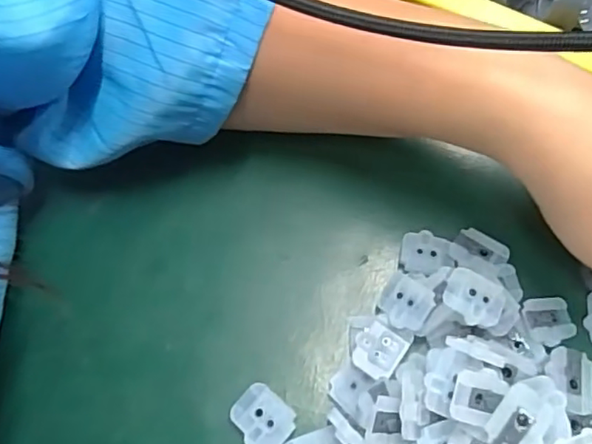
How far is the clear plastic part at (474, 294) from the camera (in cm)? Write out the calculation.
Edge pixels: (444, 286), (502, 313)
Physical span ~ 2.3 cm
Span in the image = sqrt((502 - 444)**2 + (313 - 286)**2) = 64 px
Focal length ~ 580 px
Depth = focal length * physical span / span in the image = 580 * 2.3 / 64 = 20.8 cm
